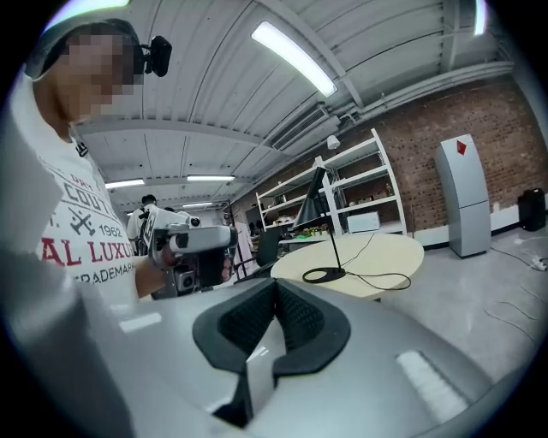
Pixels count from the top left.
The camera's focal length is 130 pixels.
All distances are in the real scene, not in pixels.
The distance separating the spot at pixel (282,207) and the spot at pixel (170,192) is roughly 3.83m.
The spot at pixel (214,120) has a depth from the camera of 1.67m.
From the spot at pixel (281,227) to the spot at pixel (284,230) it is 0.13m.
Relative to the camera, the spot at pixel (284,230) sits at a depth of 3.62m.
